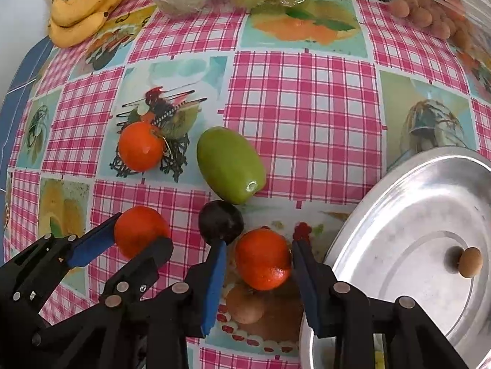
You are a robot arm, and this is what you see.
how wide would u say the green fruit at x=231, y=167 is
The green fruit at x=231, y=167 has a width of 1.4in.
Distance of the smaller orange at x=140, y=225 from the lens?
The distance between the camera and the smaller orange at x=140, y=225 comes out to 5.2in.
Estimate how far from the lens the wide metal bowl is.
From the lens, the wide metal bowl is about 5.3in away.
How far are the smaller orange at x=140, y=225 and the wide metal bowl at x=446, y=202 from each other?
Straight-line distance, the smaller orange at x=140, y=225 to the wide metal bowl at x=446, y=202: 9.1in.
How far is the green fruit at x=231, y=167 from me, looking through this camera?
As far as I can tell, the green fruit at x=231, y=167 is 5.0in from the camera.
